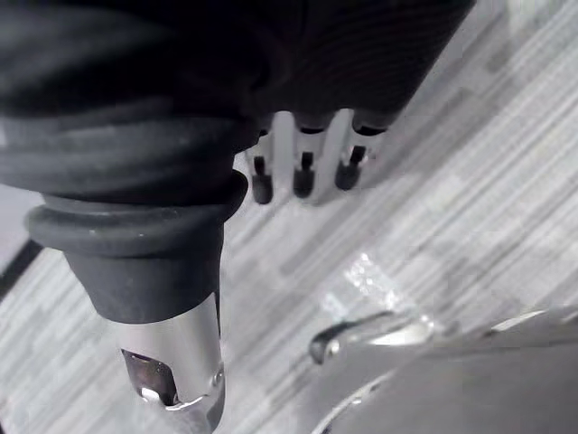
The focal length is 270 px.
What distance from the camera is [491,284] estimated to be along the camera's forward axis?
0.475 m

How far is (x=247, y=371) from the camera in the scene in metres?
0.572

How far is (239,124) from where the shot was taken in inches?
2.38

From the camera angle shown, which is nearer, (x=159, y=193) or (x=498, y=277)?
(x=159, y=193)

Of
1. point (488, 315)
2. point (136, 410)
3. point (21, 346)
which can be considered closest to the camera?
point (488, 315)

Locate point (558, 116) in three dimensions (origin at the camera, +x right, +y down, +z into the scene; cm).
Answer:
(49.9, -20.1, 48.2)

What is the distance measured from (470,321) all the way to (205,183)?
0.558m

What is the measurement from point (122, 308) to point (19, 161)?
42mm

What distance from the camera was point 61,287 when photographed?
77.7 centimetres

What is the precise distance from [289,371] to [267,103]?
0.572m

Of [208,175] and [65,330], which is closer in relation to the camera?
[208,175]

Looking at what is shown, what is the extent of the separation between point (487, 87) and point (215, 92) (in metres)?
0.668

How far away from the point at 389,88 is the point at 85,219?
8.3cm

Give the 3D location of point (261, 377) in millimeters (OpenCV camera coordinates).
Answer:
(-41, 306, 561)

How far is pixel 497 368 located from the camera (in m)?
0.178

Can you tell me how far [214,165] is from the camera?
6.3cm

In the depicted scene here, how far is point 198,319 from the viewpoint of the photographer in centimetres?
8.2

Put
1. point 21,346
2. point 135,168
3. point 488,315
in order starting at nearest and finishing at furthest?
1. point 135,168
2. point 488,315
3. point 21,346

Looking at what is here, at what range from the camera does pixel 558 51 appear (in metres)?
0.494

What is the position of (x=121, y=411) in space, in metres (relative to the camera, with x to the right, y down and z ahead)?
(-0.387, 0.445, 0.660)

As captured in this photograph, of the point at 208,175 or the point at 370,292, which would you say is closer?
the point at 208,175

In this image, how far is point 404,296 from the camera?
19.89 inches

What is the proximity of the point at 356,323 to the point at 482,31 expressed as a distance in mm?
633
